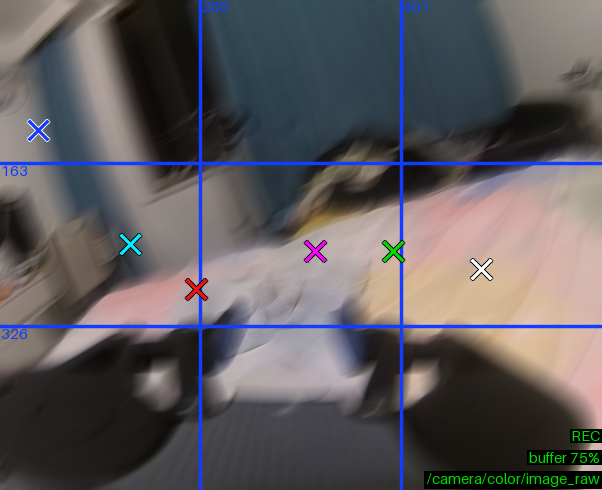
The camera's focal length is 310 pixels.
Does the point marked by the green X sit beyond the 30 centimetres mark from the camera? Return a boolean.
true
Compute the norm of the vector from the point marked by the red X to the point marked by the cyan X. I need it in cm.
166.8
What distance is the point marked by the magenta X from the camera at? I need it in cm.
56.3
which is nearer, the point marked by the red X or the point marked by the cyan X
point marked by the red X
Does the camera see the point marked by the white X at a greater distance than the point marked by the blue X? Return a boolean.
false
